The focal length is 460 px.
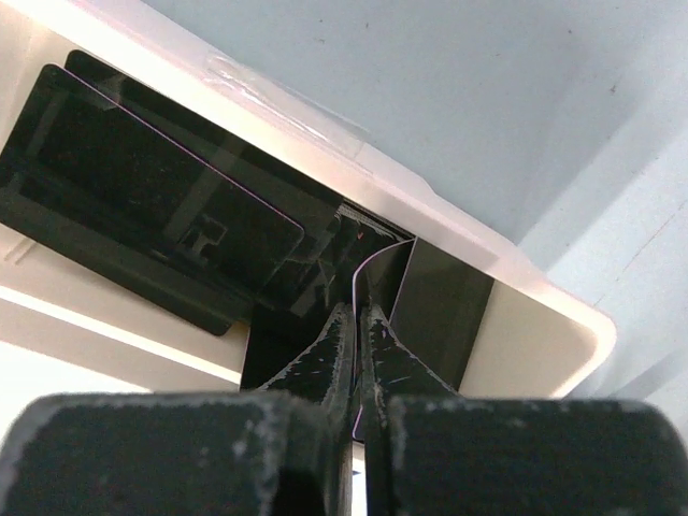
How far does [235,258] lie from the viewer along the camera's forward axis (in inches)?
6.15

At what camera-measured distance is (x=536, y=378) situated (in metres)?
0.164

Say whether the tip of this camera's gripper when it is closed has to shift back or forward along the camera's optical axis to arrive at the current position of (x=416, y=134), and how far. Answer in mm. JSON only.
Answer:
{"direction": "forward", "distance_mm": 22}

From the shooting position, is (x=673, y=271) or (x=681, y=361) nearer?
(x=673, y=271)

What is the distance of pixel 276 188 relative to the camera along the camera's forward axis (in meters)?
0.146

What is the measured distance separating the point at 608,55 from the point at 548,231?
71 mm

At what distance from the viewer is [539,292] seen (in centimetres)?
13.5

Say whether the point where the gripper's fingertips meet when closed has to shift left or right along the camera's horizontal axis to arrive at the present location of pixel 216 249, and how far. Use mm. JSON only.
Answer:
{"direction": "left", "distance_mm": 46}

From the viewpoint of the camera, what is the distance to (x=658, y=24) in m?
0.159

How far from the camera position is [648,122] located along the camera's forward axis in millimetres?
177

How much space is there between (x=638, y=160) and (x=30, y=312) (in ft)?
0.733

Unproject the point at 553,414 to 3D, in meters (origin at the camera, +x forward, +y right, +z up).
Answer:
(0.033, 0.015, -0.012)

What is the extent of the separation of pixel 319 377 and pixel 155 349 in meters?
0.082

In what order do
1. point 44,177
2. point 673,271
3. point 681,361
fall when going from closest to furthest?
point 44,177, point 673,271, point 681,361

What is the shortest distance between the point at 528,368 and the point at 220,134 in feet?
0.439

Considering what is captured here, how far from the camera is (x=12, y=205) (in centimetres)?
14.2

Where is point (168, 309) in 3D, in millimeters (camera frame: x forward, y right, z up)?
(161, -60, -18)

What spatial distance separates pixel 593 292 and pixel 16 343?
0.228 metres

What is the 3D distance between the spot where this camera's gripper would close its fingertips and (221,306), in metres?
0.049

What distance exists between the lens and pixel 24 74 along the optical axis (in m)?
0.150

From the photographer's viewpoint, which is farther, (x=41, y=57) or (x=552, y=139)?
(x=552, y=139)

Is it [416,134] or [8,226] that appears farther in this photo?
[416,134]

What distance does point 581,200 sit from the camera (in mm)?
192

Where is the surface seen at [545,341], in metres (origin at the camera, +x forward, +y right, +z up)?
(0.166, 0.074, -0.030)

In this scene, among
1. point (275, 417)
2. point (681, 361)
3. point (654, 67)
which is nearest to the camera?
point (275, 417)

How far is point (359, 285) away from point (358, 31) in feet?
0.283

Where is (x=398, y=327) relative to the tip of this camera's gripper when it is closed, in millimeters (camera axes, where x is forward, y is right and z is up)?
(34, 17, -10)
